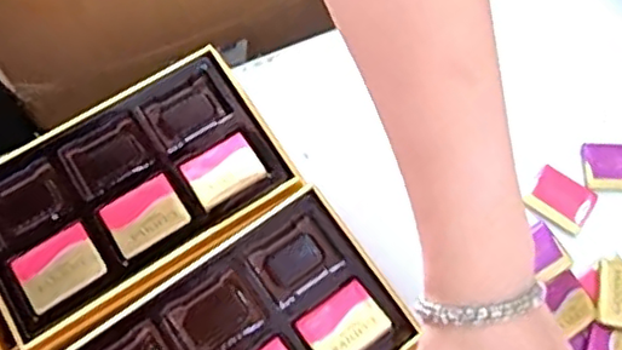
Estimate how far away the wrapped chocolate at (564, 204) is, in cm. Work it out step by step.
Opposite edges: (534, 183), (588, 217)
Actual size ≈ 4.0 cm
Size in pixels = √((588 - 534)² + (217 - 183)²) = 64 px
Focal length ≈ 720 px
Depth = focal length × actual size / size in pixels = 720 × 4.0 / 64 = 45.0 cm
